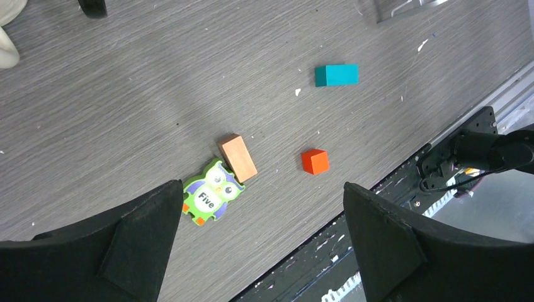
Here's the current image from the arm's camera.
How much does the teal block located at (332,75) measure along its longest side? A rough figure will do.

55 mm, roughly.

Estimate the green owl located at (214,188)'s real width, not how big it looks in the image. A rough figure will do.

About 67 mm across.

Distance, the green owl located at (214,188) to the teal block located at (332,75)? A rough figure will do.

That's roughly 199 mm.

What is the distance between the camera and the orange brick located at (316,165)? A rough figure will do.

About 349 mm from the camera.

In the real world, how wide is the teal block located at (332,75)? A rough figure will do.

The teal block located at (332,75): about 25 mm.

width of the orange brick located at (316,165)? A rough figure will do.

About 32 mm, judging by the image.

